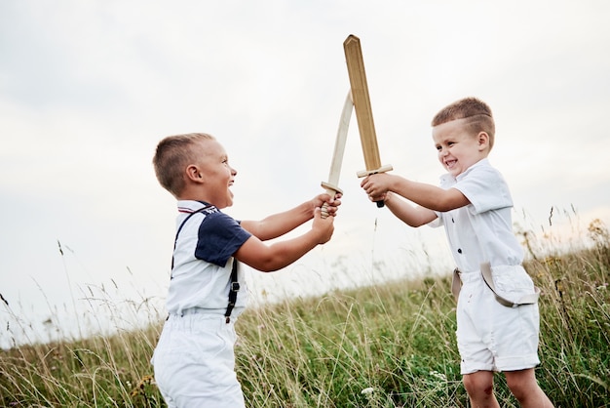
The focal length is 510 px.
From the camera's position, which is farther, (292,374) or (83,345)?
(83,345)

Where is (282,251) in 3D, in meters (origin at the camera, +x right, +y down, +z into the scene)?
(-0.10, 0.21, 2.32)

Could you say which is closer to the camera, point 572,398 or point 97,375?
point 572,398

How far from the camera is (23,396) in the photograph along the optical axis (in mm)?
4766

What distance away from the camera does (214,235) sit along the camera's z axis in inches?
90.2

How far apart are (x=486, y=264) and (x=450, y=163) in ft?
1.90

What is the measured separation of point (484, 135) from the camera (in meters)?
2.78

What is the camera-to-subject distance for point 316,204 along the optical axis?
9.47 feet

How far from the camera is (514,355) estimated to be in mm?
2439

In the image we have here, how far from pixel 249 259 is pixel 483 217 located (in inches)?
48.5

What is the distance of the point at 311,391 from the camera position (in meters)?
3.60

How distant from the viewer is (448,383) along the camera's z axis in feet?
11.8

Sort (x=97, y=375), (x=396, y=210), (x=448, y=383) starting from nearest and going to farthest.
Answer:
(x=396, y=210)
(x=448, y=383)
(x=97, y=375)

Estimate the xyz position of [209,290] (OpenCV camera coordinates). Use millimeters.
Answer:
(-421, 382, 2268)

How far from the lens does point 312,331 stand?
487 centimetres

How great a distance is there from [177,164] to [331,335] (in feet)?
9.42

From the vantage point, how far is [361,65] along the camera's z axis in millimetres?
2459

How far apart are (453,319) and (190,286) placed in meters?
2.91

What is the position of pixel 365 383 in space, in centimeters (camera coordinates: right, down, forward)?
(43, 127, 362)

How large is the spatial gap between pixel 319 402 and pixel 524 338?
4.52ft

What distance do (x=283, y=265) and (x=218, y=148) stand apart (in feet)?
2.39

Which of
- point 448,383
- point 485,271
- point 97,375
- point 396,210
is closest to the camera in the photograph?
point 485,271

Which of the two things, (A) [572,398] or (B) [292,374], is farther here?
(B) [292,374]
